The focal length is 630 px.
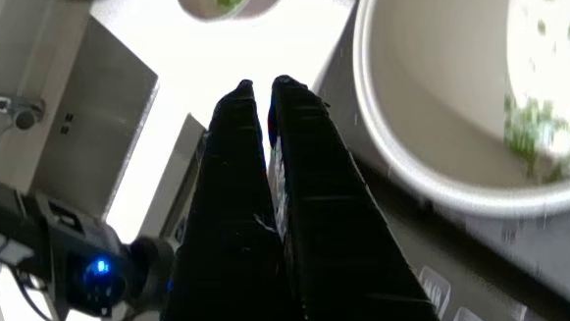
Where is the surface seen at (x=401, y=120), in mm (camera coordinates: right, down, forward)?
(76, -27, 436)

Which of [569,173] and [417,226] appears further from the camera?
[569,173]

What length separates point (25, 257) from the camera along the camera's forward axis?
59.9 cm

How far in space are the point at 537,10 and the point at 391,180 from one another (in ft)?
0.60

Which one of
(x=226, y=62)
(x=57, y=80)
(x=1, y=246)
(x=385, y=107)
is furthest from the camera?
(x=57, y=80)

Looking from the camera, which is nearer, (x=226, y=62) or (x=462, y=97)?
(x=462, y=97)

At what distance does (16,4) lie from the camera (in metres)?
1.28

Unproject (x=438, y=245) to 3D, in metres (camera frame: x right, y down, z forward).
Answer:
(0.078, 0.044, 0.342)

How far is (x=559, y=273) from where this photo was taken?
1.036 feet

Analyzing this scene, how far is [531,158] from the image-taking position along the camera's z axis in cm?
45.5

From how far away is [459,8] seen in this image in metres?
0.48

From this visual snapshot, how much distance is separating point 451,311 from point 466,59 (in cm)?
22.8

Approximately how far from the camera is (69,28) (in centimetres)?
130.5

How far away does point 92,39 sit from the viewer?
1.30 meters

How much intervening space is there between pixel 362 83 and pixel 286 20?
36.4cm

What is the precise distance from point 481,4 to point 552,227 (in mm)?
218

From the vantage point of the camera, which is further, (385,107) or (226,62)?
(226,62)

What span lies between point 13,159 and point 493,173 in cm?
125.6

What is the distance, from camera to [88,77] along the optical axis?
1.34m

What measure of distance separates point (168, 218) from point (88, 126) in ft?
1.63

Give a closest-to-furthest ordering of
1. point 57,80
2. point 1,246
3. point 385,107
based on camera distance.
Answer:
point 385,107
point 1,246
point 57,80

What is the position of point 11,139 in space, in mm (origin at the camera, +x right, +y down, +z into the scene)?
(-637, -47, 1423)

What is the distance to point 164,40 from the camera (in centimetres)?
100.2
